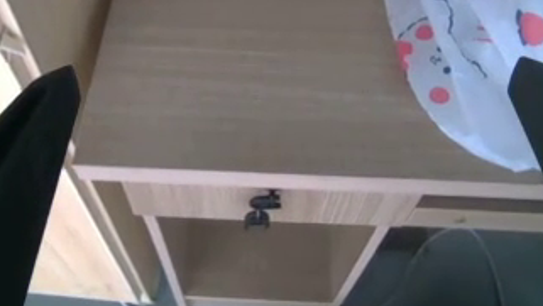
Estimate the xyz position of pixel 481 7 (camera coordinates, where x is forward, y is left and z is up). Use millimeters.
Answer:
(456, -168, 118)

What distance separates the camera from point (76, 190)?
614 mm

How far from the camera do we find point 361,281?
3.858 feet

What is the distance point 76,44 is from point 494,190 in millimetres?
407

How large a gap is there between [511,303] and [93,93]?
39.08 inches

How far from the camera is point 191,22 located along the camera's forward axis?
55.8 cm

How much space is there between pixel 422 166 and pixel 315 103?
10.8 centimetres

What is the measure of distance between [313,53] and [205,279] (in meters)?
0.602

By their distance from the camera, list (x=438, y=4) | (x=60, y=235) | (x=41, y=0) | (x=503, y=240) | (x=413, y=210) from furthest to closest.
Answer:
(x=503, y=240) > (x=60, y=235) > (x=413, y=210) > (x=438, y=4) > (x=41, y=0)

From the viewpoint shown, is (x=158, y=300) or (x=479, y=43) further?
(x=158, y=300)

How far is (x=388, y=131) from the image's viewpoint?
0.512 m

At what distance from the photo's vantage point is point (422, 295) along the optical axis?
1174 mm

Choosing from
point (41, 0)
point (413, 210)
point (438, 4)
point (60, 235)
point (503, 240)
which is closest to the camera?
point (41, 0)

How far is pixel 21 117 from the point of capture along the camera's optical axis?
102 millimetres

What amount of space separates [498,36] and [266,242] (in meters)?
0.698

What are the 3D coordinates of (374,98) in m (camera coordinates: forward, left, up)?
(0.528, -0.094, 0.051)

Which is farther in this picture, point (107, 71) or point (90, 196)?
point (90, 196)

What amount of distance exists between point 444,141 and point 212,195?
22.1cm

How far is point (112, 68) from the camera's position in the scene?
1.723ft

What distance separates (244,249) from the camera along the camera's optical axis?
1.061 m

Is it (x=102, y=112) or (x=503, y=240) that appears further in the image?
(x=503, y=240)

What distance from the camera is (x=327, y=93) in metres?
0.527

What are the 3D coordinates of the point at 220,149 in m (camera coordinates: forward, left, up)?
(0.490, 0.046, 0.003)
